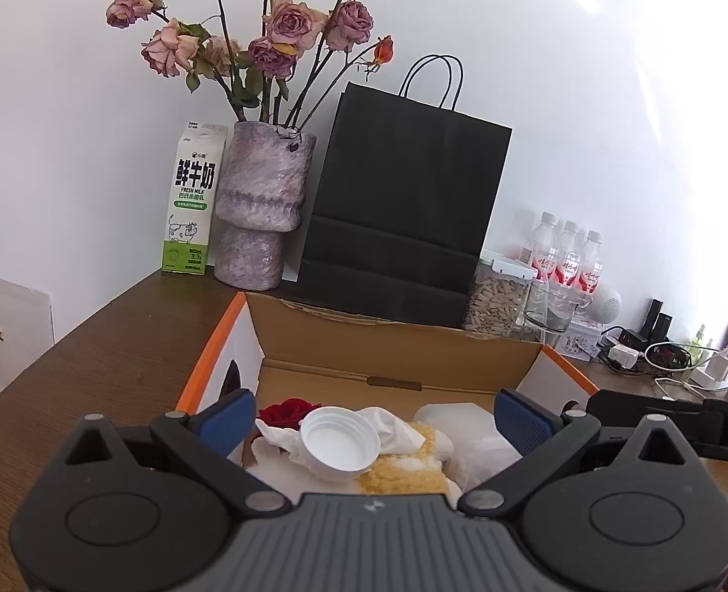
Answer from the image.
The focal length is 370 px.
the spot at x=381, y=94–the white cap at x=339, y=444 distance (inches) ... 18.6
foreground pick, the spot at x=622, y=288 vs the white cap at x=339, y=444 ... white cap at x=339, y=444
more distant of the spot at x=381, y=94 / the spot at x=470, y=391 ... spot at x=381, y=94
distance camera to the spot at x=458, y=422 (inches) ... 9.8
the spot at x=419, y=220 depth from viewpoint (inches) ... 20.5
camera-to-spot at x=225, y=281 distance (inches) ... 21.1
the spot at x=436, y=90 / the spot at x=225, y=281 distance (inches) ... 18.1
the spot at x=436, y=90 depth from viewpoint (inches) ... 21.7
